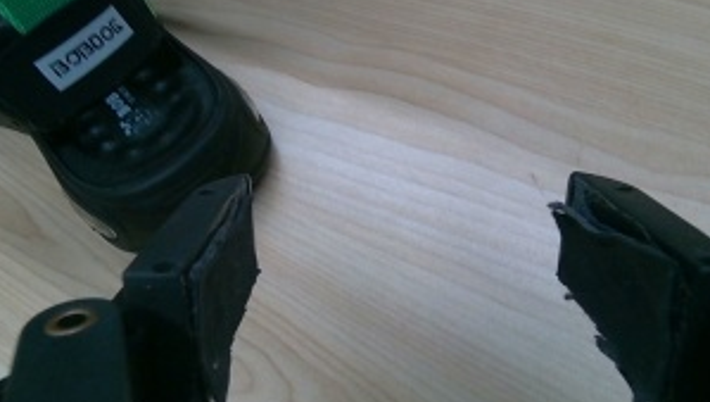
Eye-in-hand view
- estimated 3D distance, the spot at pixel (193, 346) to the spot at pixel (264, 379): 3.8 inches
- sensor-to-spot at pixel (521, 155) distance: 7.3 inches
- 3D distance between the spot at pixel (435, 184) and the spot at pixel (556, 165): 1.7 inches
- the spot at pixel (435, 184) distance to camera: 7.3 inches
